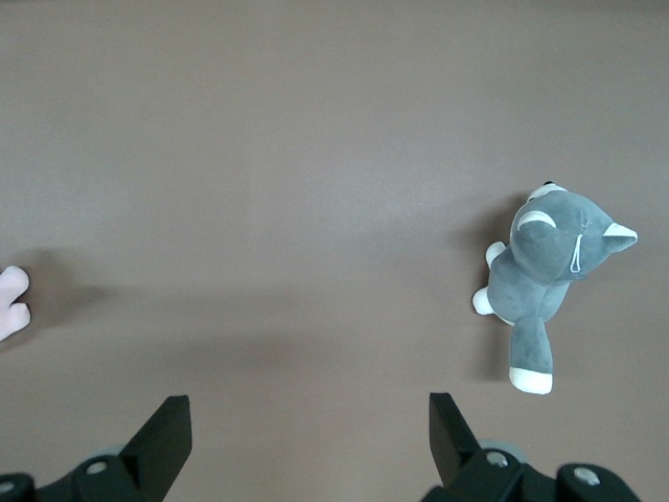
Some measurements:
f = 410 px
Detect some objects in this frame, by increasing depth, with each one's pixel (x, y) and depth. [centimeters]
gray plush toy: [559, 235], 46.8 cm
pale pink plush toy: [14, 281], 57.4 cm

